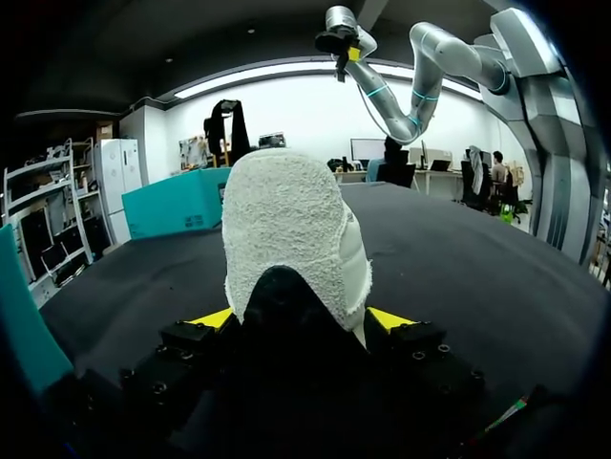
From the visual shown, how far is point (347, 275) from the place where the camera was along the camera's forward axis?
0.268 ft

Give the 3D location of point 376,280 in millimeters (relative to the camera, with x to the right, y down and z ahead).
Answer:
(70, 44, 182)

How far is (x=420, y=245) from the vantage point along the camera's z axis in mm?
241

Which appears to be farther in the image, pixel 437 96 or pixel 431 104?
pixel 431 104

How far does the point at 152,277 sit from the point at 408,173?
2336 mm

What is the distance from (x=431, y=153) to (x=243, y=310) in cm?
388.7

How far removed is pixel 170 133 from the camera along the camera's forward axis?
2825 millimetres

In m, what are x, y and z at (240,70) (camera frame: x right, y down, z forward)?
(-0.949, -2.450, 2.160)

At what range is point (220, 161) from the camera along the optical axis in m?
2.514

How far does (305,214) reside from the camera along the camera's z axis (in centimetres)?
7.5

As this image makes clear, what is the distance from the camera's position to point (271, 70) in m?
2.272

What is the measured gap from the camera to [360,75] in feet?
1.784

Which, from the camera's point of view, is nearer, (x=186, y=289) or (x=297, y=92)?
(x=186, y=289)

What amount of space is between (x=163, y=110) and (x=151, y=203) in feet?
12.985

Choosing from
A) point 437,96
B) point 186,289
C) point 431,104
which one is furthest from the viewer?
point 431,104

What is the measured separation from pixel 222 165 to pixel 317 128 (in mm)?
1554

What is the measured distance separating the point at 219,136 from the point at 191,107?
1.642 m

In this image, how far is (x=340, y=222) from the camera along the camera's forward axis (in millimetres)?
78

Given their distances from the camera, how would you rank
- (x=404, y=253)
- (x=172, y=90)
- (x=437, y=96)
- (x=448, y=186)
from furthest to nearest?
(x=448, y=186)
(x=172, y=90)
(x=437, y=96)
(x=404, y=253)

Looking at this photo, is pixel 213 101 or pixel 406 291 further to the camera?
pixel 213 101

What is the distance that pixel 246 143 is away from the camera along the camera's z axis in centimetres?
219.9

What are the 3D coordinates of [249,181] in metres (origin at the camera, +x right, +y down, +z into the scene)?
(-0.021, -0.021, 0.076)

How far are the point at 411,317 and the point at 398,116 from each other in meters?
0.738
